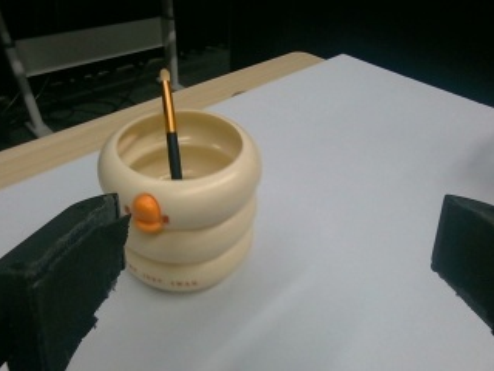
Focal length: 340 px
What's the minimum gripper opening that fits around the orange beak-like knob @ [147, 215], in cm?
1.5 centimeters
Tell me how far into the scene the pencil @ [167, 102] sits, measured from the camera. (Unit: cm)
23.9 centimeters
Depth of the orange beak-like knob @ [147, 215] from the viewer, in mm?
182 millimeters
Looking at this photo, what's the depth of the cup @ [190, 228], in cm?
19.7 centimeters
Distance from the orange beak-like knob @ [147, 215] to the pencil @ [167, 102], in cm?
9.4 centimeters
